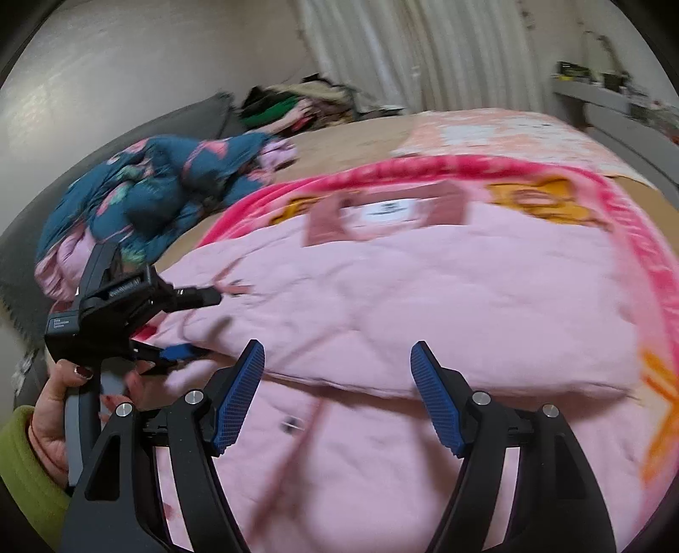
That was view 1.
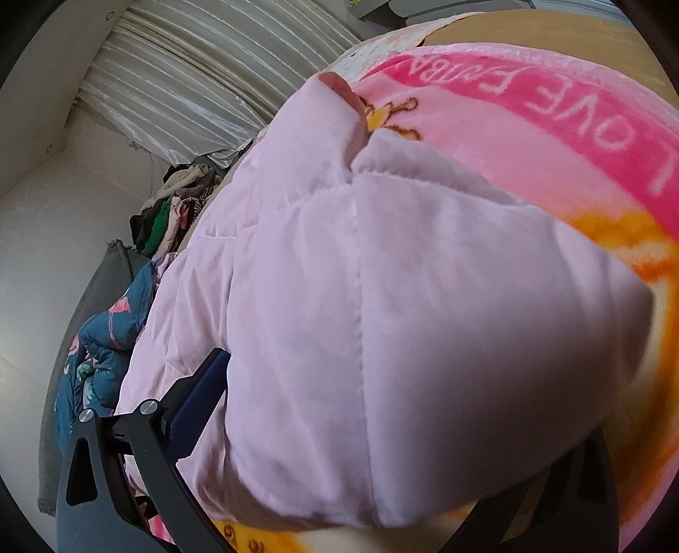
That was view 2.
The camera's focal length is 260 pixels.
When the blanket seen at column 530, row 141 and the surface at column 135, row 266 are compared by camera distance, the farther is the surface at column 135, row 266.
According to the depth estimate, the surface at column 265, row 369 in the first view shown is 19.6cm from the camera.
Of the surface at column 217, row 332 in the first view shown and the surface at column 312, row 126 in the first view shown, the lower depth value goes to the surface at column 217, row 332 in the first view shown.
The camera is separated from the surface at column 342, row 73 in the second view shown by 63.2cm.
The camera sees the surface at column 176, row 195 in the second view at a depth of 179.7cm.
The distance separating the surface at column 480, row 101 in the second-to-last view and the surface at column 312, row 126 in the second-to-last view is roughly 158.7cm.
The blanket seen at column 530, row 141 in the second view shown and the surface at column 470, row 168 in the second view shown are 5.0cm apart.
